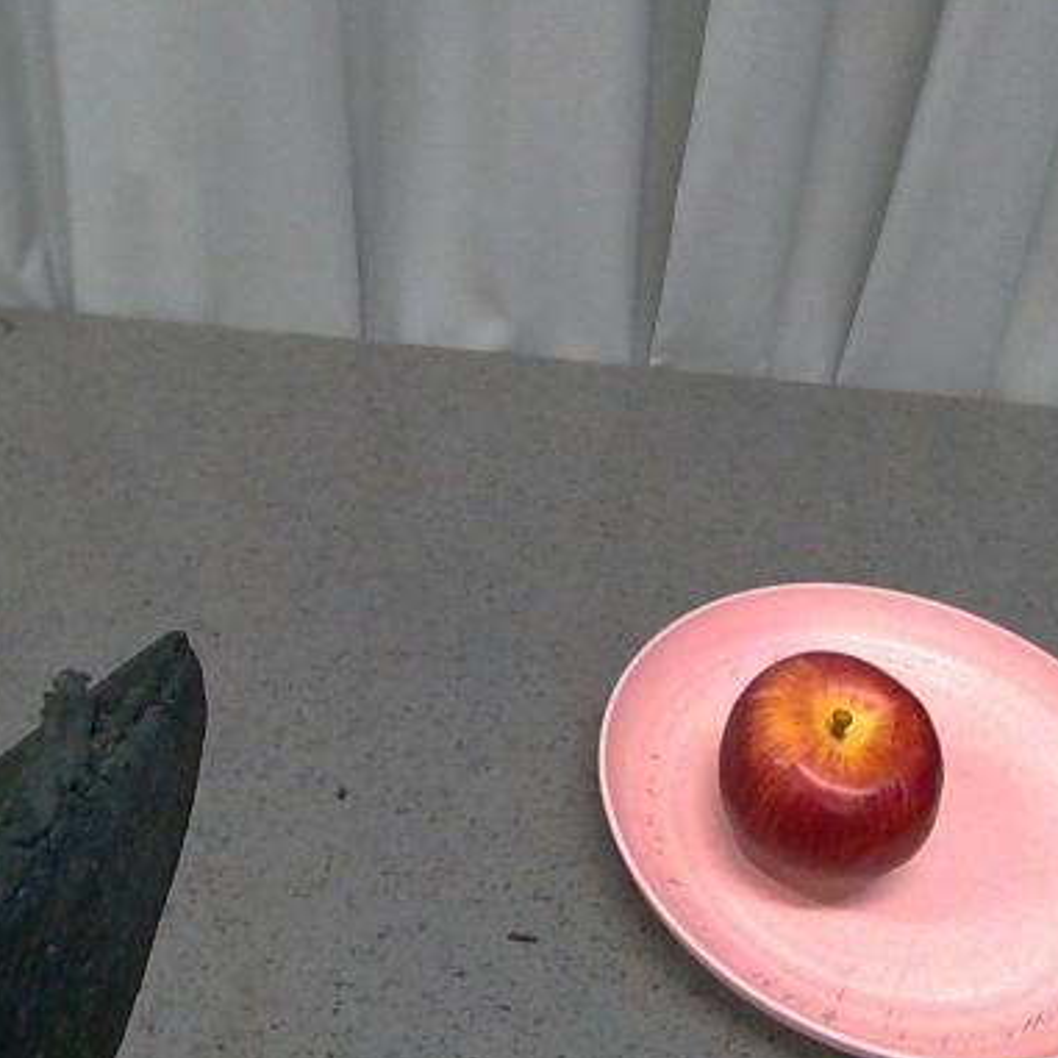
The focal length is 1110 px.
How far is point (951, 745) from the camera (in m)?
0.471
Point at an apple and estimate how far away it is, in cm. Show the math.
Location: (828, 767)
Edge pixels: (831, 653), (831, 892)
Apparent span = 892 − 653 = 239 px
Actual span ≈ 8.3 cm
Depth = focal length × actual span / apparent span = 1110 × 8.3 / 239 = 38.5 cm
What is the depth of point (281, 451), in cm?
64.5
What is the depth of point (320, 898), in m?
0.401
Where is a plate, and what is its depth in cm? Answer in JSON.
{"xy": [1020, 948], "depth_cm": 39.3}
